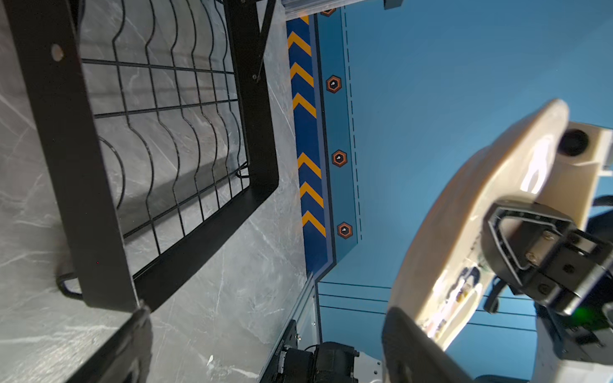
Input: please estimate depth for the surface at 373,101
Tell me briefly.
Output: Approximately 77.4 cm.
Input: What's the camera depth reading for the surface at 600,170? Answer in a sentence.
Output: I'd estimate 26.3 cm.
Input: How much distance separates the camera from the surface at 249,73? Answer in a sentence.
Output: The surface at 249,73 sits about 38.5 cm away.
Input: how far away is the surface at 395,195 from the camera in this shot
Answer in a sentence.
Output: It's about 80.5 cm away.
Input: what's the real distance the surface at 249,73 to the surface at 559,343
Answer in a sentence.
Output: I get 47.1 cm.
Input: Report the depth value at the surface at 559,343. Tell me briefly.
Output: About 35.7 cm from the camera.
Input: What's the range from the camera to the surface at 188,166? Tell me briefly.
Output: 31.5 cm or so.
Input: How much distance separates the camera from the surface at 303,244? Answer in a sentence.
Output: I'd estimate 88.4 cm.
